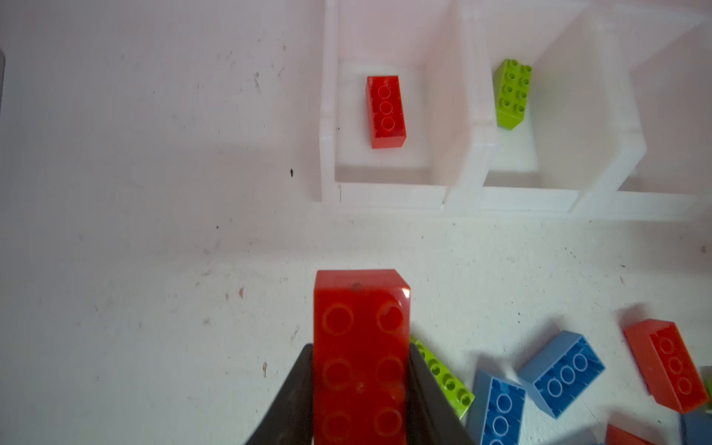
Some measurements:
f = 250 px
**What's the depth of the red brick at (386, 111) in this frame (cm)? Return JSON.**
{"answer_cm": 24}

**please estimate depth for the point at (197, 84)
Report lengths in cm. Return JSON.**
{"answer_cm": 26}

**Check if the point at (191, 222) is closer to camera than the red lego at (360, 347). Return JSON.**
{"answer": false}

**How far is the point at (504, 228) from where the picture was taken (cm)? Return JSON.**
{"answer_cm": 26}

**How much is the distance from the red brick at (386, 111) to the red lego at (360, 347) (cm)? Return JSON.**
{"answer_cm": 22}

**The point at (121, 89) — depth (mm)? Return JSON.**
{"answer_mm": 252}

